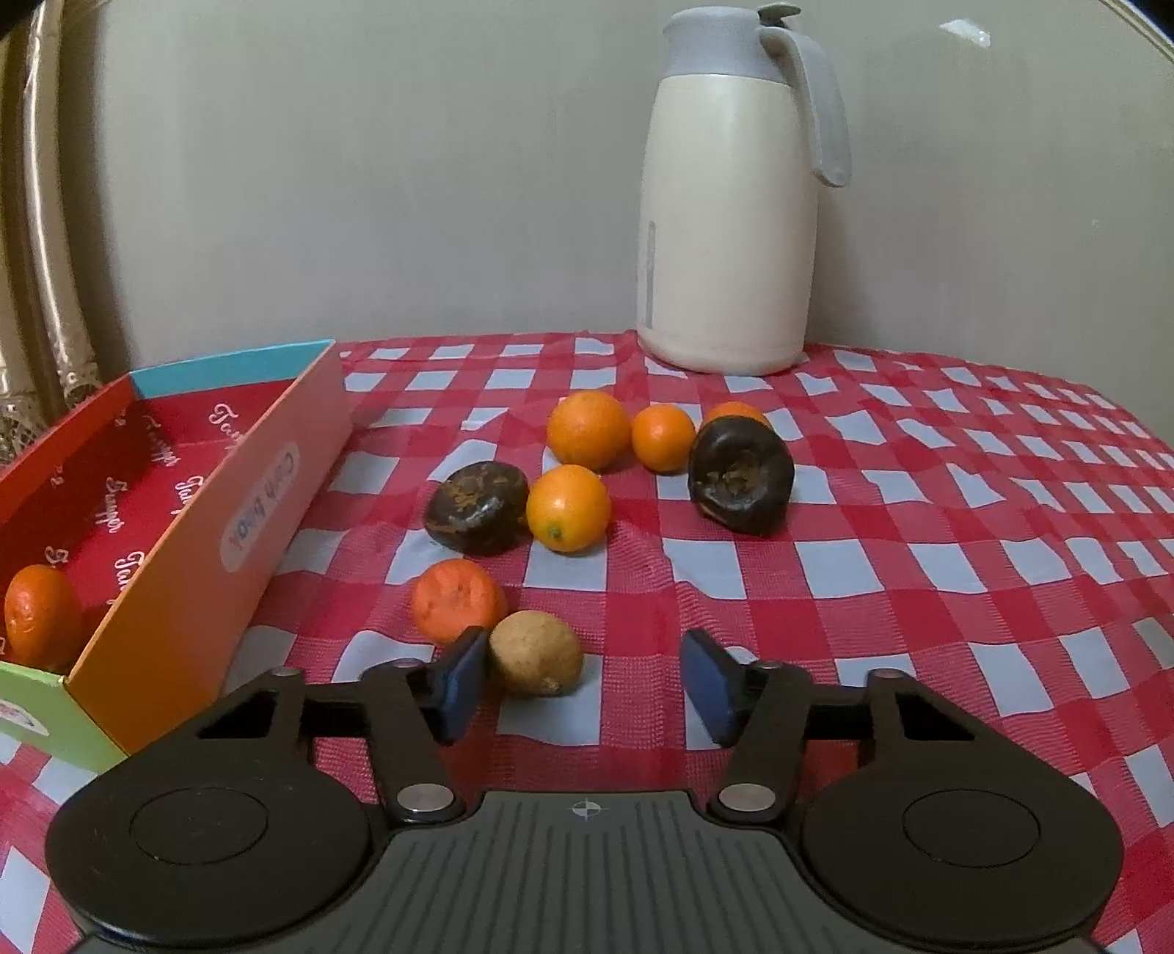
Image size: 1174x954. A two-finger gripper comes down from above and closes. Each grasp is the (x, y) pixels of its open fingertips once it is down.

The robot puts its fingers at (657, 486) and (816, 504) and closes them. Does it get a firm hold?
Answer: Yes

